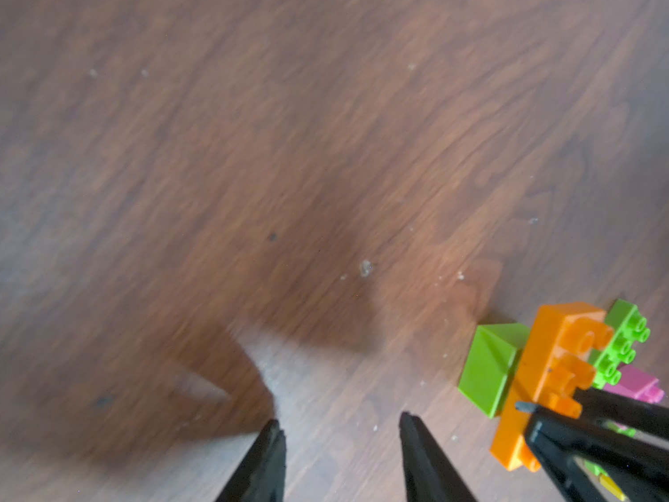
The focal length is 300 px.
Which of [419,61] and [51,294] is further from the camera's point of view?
[419,61]

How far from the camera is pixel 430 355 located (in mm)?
124

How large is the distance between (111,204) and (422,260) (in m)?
0.09

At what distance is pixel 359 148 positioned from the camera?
8.7cm

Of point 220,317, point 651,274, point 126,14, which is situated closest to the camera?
point 126,14

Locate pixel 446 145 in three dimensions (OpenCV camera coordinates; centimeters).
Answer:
(3.8, -3.3, 10.0)

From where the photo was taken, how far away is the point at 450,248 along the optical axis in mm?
113

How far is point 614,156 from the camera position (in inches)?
5.54

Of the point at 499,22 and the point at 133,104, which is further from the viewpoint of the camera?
the point at 499,22

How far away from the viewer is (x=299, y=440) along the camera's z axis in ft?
0.35

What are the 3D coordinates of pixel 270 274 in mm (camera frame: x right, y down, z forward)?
(-18, 6, 86)

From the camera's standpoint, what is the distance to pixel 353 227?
94 millimetres

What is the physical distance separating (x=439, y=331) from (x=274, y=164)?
0.09m

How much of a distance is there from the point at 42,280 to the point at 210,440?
2.39 inches

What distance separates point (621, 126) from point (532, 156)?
62 mm

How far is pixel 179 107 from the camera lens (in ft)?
0.22

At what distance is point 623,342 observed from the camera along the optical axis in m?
0.17

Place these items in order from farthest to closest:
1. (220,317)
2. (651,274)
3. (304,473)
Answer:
(651,274) > (304,473) > (220,317)

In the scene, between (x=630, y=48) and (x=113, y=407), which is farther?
(x=630, y=48)

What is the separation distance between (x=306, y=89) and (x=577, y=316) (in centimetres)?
11.8

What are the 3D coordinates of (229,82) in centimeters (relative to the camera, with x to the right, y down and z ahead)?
(-2.4, -3.6, 7.1)

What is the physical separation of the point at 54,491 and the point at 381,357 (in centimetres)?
9.9

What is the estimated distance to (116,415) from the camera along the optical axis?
79mm
